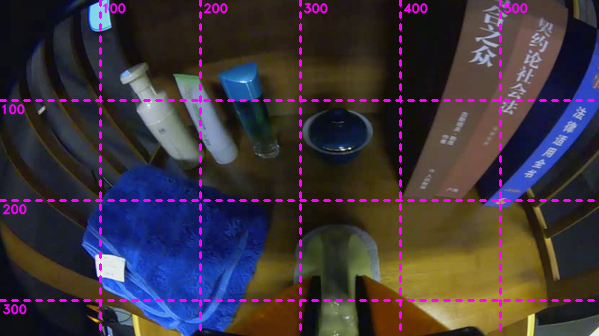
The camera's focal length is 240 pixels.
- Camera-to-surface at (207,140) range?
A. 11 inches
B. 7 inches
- A.
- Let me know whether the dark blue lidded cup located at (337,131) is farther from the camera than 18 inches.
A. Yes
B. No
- B.
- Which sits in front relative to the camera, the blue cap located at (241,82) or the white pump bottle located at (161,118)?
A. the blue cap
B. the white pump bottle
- A.
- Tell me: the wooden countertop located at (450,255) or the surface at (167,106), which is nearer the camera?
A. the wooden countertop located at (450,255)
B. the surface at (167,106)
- A.
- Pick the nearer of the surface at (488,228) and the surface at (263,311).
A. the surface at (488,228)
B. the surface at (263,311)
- B.
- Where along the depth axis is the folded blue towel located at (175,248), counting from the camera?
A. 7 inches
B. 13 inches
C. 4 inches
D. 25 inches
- A.
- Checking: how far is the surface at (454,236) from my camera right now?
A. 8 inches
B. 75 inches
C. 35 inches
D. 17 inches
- A.
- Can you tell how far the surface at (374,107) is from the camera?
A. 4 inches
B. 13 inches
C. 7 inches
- B.
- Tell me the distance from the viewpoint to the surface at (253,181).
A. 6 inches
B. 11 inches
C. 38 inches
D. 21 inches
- B.
